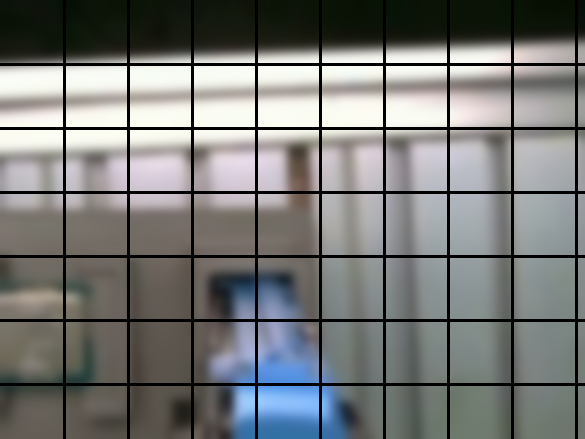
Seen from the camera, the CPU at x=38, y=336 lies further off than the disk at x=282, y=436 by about 12.9cm.
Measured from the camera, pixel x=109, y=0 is 105.4cm away.
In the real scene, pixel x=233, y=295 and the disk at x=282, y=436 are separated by 9.4cm, point to point.
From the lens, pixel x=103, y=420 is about 27.4cm away.
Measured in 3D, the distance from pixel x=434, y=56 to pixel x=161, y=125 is 11.2cm.
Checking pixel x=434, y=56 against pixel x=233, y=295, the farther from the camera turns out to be pixel x=434, y=56.
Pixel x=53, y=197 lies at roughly 27.3cm from the camera.
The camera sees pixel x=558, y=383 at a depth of 30.5cm.
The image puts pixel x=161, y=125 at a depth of 27.6cm.
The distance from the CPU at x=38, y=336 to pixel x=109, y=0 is 90.2cm.
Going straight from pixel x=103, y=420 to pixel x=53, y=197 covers 8.7cm.
